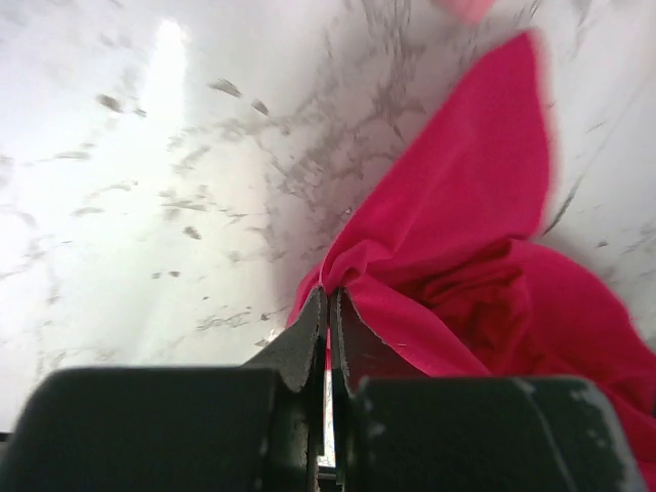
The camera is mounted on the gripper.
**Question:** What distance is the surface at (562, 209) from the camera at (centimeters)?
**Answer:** That's 28.8 cm.

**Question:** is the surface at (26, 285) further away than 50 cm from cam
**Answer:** no

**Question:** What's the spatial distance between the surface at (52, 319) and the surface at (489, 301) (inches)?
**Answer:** That's roughly 12.0 in.

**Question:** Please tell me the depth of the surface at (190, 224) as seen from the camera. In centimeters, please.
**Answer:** Roughly 25.3 cm from the viewpoint.

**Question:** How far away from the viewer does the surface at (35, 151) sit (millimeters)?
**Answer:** That's 219 mm.

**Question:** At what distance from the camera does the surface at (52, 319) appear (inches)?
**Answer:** I'd estimate 10.7 in.

